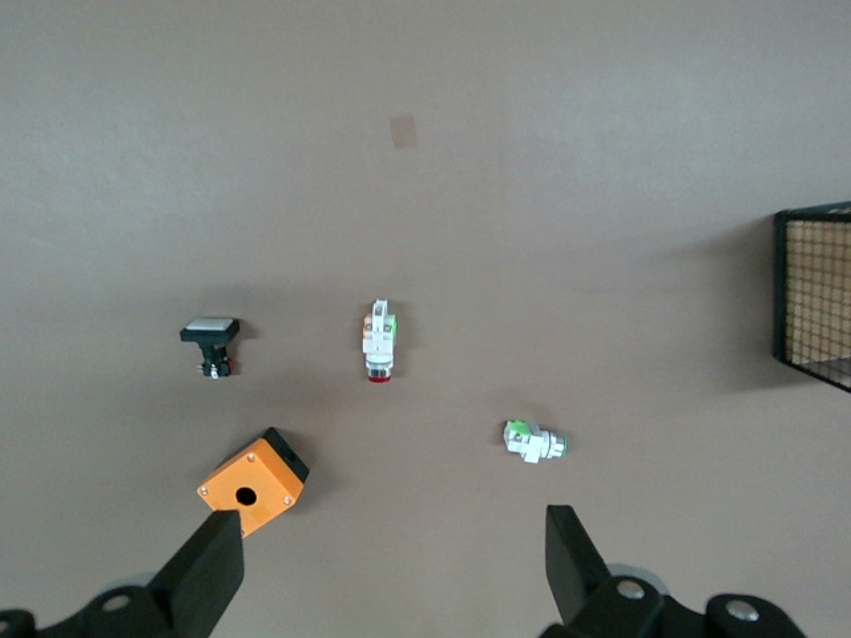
how far till the fingertips are even with the orange box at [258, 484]
[centimetres]
35 centimetres
Is the orange box on the left or right of the gripper as seen in the photo?
left
